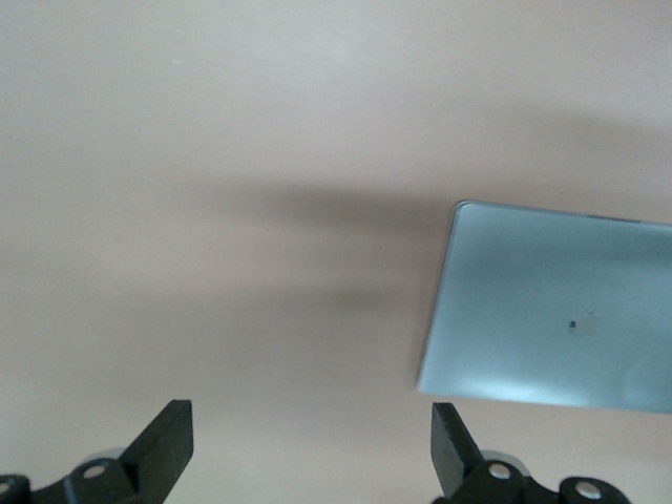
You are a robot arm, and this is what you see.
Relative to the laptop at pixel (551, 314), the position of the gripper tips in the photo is lower.
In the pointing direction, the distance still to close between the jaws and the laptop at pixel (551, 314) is 24.2 centimetres.
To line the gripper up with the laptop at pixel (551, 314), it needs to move 22.3 centimetres to the right.
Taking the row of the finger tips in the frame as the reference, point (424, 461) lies below it.
